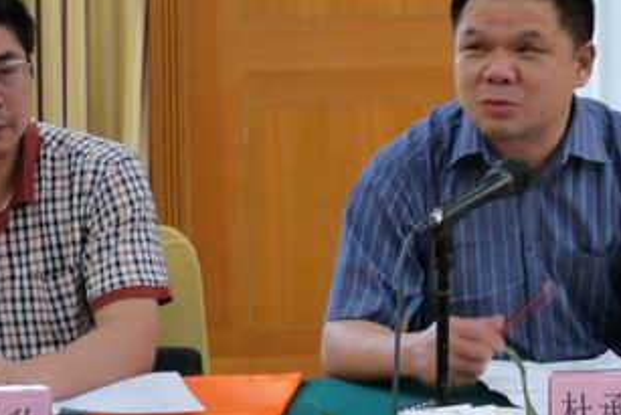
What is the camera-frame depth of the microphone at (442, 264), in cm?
246.0
